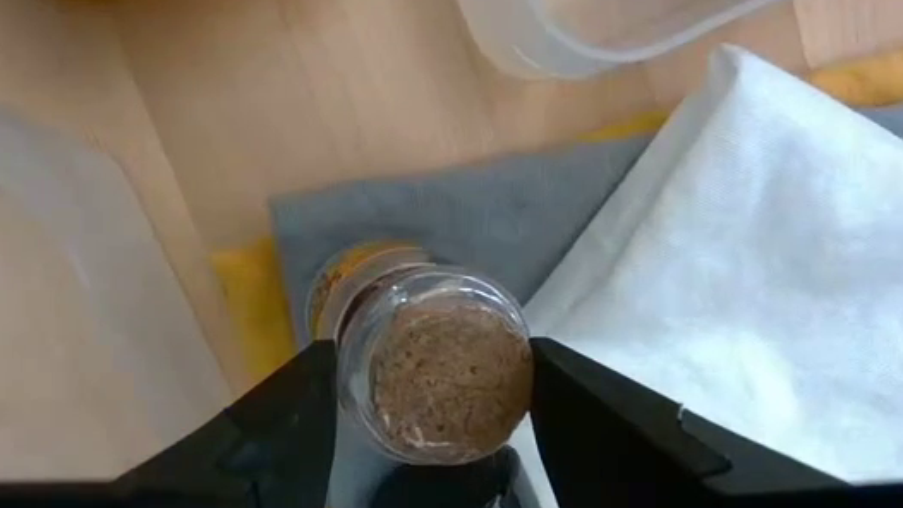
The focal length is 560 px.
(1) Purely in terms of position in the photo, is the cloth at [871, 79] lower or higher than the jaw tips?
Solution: Higher.
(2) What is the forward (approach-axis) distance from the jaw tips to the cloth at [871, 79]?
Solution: ~82 mm.
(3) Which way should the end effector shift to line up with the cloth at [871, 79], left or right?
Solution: Right.
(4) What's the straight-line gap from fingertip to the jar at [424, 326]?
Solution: ~12 mm.
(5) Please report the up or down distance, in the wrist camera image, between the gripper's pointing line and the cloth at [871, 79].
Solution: 51 mm up.
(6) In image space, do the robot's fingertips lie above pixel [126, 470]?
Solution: Yes.
